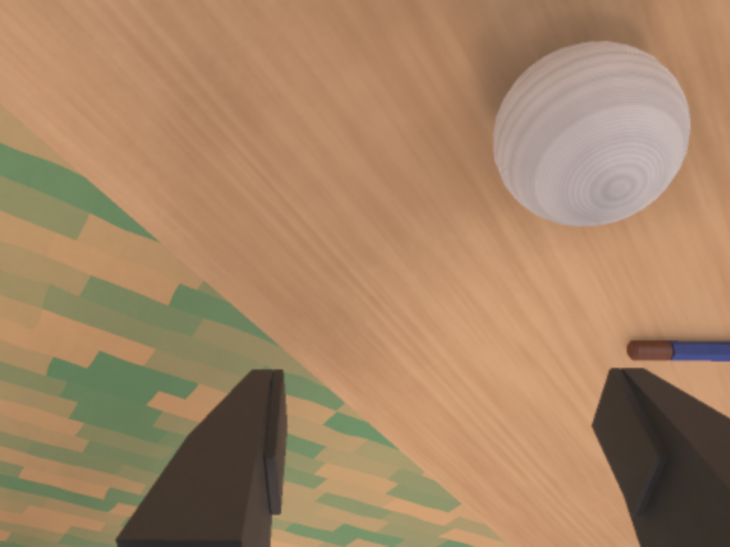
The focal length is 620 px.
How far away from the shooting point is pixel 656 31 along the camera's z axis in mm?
147

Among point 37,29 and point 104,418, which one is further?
point 104,418

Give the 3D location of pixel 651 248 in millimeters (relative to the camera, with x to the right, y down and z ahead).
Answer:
(87, -8, 195)

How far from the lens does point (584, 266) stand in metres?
0.20

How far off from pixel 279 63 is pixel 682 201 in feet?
0.39

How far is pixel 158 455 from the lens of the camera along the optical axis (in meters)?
0.26

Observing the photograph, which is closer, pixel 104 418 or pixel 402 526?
pixel 104 418

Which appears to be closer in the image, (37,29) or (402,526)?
(37,29)

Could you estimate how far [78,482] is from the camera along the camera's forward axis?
0.881 feet

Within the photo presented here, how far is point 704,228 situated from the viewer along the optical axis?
191 mm

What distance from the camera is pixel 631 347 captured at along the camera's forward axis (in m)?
0.22

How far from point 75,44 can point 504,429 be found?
20.9 centimetres

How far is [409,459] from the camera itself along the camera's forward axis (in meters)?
0.27

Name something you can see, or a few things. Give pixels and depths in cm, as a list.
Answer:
- ball (592, 134): 12.3 cm

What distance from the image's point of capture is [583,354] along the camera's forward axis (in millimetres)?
228

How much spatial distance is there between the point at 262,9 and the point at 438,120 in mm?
51

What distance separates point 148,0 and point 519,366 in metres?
0.17

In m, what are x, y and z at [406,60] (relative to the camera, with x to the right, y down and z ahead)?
(0.010, -0.050, 0.147)
